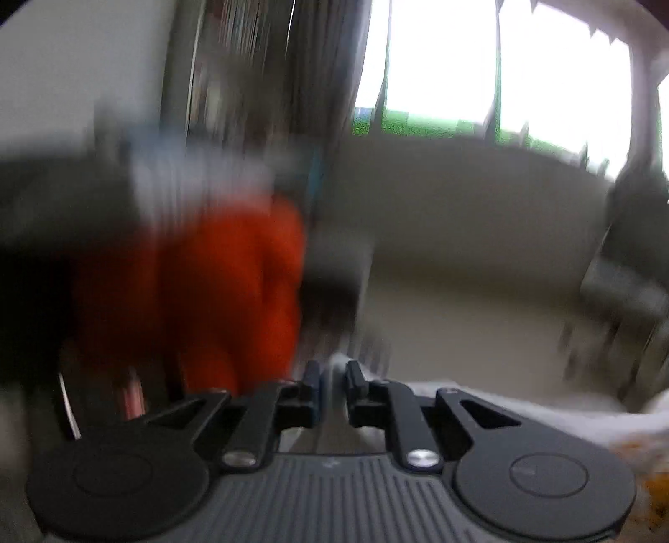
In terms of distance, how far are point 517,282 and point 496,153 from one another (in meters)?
0.921

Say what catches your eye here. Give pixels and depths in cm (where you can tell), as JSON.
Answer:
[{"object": "white shirt", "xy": [523, 407]}, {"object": "orange cushion", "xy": [234, 293], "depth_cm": 34.8}]

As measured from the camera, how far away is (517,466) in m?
0.052

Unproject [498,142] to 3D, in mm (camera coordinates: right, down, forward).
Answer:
(1096, -989, 1652)

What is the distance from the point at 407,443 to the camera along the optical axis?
0.067 m

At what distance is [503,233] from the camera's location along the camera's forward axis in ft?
6.120

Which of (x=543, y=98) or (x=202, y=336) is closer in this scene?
(x=202, y=336)

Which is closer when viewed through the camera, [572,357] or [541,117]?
[572,357]

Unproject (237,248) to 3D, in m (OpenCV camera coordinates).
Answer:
(-0.118, -0.057, 0.381)

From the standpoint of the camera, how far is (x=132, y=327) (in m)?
0.312

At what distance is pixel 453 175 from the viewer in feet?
5.906

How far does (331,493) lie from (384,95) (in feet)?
6.964

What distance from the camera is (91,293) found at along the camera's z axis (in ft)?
1.044

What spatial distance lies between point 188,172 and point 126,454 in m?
0.378

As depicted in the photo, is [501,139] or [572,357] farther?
[501,139]

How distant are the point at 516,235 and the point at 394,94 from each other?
1.240m

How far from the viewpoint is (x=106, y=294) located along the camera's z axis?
308 mm

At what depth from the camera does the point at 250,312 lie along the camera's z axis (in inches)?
15.06
